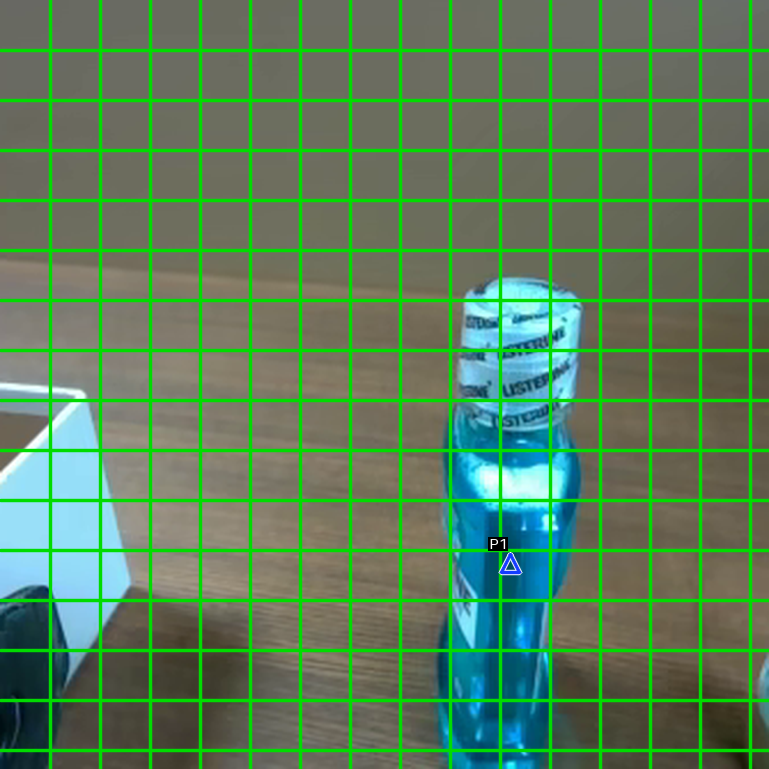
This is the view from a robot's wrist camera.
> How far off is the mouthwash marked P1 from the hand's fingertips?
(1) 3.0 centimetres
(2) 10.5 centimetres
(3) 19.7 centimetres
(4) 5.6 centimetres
(2) 10.5 centimetres
